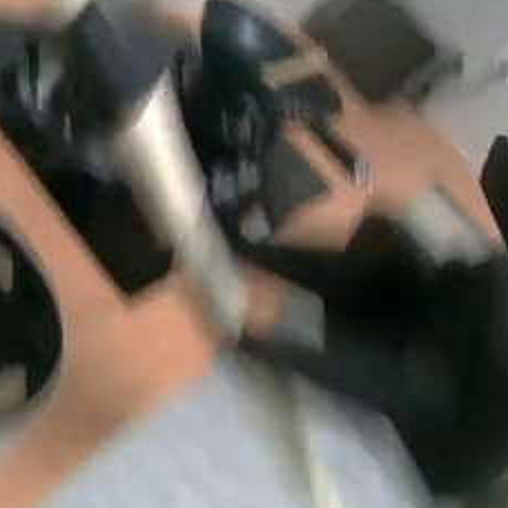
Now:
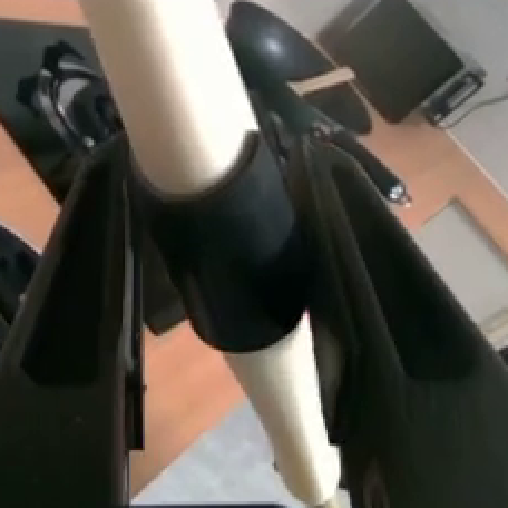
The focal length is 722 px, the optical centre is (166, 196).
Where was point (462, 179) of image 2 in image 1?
[439, 162]
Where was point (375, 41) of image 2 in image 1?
[355, 28]
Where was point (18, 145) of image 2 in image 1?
[1, 131]
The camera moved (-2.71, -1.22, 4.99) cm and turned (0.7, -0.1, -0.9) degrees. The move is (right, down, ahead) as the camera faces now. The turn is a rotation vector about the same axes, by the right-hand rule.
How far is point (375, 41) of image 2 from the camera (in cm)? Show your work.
Match in image 1: (355, 28)
Lens distortion: small
With the camera's turn undone = (355, 28) rotated by (-0.7, 0.1, 0.9) degrees = (358, 40)
Parallax in x = 358 − 375 = -17 px
Pixels from centre = 358 − 166 = 192 px
Depth = (focal length × move right − pixels from centre × move ahead) / parallax = (722 × (-2.71) − 192 × 4.99) / (-17) = (-1956.62 − 958.08) / (-17) = -2914.7 / (-17) = 171.5 cm
